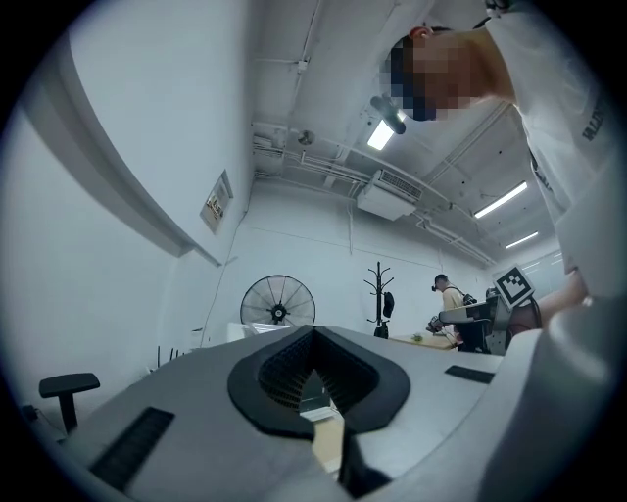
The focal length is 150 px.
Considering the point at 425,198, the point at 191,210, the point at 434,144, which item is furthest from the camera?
the point at 425,198

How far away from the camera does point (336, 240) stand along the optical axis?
2.372 meters

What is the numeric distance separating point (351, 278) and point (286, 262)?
1.004m

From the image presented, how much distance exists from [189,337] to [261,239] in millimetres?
1486

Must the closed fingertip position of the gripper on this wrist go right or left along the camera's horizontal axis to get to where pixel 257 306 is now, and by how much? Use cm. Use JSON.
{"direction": "left", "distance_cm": 60.6}

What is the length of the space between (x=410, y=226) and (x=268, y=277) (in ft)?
10.411

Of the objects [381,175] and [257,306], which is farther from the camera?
[381,175]

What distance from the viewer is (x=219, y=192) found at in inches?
53.20

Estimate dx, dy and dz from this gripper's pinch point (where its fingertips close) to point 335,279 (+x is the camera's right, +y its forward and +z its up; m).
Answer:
(0.295, 2.018, -0.393)

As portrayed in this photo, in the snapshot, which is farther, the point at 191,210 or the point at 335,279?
the point at 335,279

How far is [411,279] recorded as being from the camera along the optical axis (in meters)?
2.488

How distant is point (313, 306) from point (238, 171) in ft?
5.990

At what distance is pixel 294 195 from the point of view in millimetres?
2442

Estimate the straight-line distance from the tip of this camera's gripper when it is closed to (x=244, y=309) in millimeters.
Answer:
1555

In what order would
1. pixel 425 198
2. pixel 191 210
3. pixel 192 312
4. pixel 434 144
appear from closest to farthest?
pixel 191 210
pixel 192 312
pixel 434 144
pixel 425 198

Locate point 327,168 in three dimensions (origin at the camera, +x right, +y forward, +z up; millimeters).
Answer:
(203, 2169, 1299)

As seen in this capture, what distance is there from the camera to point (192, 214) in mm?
927

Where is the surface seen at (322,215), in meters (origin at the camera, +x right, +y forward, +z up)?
(0.134, 2.464, 0.586)

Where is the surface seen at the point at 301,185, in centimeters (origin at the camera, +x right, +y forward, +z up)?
(-24.0, 246.6, 112.4)

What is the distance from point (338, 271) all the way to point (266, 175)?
195.1cm

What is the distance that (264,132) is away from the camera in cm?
162.9

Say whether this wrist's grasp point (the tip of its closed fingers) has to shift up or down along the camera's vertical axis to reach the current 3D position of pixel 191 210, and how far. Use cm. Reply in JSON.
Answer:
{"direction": "up", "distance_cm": 35.1}

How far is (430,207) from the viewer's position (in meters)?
2.741

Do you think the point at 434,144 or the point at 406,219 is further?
the point at 406,219

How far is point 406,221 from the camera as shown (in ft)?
9.897

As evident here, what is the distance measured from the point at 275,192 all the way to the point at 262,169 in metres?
0.460

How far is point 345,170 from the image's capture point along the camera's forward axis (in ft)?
7.075
